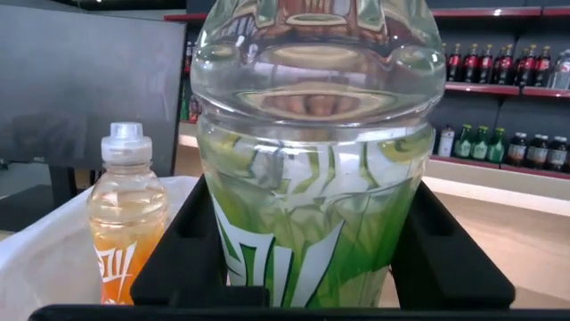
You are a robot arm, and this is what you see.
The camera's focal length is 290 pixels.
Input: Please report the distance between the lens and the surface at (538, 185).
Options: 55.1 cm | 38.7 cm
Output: 38.7 cm
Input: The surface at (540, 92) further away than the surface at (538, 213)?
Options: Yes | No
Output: Yes
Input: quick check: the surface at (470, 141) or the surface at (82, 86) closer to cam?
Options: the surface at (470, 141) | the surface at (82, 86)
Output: the surface at (82, 86)
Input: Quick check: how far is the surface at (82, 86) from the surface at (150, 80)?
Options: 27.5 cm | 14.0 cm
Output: 14.0 cm
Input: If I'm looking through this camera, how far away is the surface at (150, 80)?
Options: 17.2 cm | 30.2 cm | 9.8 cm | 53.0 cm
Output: 53.0 cm
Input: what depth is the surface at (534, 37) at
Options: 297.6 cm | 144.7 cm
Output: 144.7 cm
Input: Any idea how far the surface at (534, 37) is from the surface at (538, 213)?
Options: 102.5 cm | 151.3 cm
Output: 151.3 cm
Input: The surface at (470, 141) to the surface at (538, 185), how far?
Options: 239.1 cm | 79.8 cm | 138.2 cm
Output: 138.2 cm
